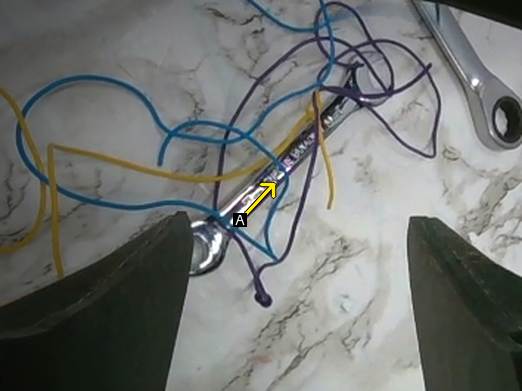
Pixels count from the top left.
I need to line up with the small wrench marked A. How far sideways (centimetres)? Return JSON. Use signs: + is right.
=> {"right_cm": -2}
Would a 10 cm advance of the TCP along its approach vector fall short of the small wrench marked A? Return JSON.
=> {"answer": false}
